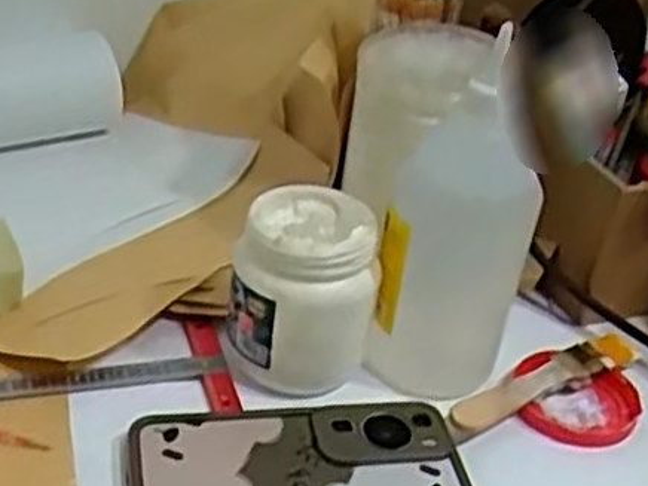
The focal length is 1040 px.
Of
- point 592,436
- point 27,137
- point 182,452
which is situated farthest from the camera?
point 27,137

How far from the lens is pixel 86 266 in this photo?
0.595 metres

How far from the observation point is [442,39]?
0.614 m

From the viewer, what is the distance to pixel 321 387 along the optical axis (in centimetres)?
56.3

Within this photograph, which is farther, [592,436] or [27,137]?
[27,137]

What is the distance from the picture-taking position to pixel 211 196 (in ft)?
2.259

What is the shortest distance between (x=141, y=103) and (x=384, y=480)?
0.402 meters

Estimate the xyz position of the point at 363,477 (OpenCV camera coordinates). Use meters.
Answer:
(0.019, 0.114, 0.500)

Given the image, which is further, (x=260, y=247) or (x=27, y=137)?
(x=27, y=137)

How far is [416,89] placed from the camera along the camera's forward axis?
0.554 meters

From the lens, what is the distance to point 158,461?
494 millimetres

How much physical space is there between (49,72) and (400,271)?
0.356m

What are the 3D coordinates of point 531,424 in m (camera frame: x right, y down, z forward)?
(0.111, 0.097, 0.555)

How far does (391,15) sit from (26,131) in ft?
0.904

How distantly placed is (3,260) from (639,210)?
1.186 feet

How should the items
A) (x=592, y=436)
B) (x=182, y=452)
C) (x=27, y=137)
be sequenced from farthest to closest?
(x=27, y=137) → (x=592, y=436) → (x=182, y=452)

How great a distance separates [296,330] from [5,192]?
31.5 cm

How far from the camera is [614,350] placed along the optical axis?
61.0cm

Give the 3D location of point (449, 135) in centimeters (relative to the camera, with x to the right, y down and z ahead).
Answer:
(6.2, -5.2, 51.5)

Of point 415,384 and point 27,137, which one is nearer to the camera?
point 415,384

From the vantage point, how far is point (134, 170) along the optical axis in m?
0.739

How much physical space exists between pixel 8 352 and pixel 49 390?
0.116ft

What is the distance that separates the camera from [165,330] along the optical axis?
58.9 cm
